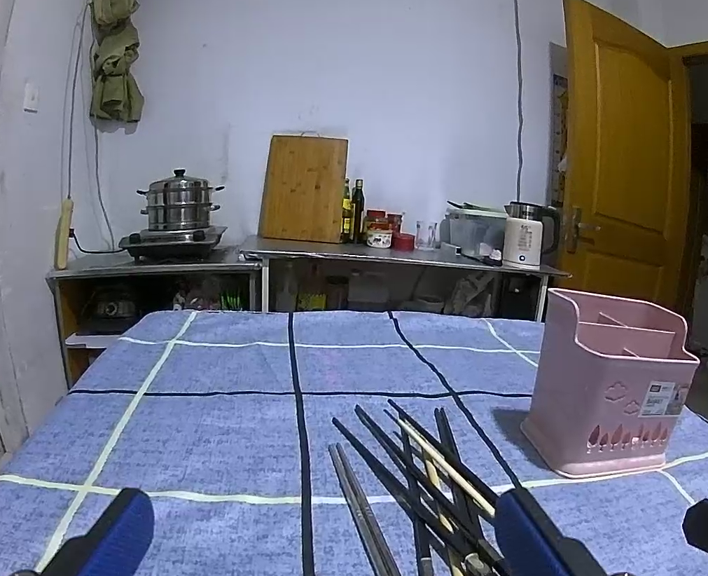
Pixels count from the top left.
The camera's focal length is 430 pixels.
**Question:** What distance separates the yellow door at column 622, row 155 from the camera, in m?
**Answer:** Around 1.544 m

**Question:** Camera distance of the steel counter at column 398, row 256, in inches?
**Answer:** Around 58.0 in

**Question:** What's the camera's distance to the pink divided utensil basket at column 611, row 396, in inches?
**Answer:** Around 11.6 in

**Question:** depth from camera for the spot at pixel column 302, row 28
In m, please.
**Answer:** Around 1.616 m

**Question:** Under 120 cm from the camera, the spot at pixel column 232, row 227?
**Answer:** No

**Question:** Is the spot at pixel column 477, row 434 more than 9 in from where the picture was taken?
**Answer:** Yes

